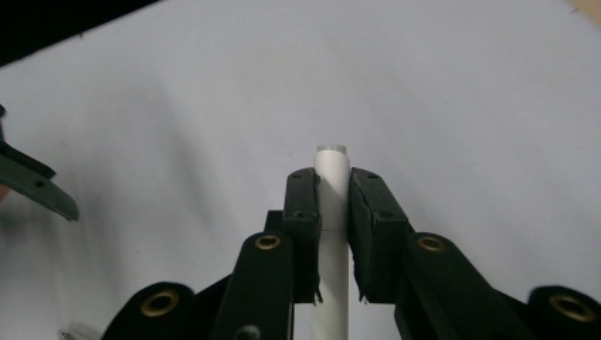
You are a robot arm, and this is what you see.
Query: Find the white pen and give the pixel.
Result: column 329, row 213
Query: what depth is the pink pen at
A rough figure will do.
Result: Pink pen not found.
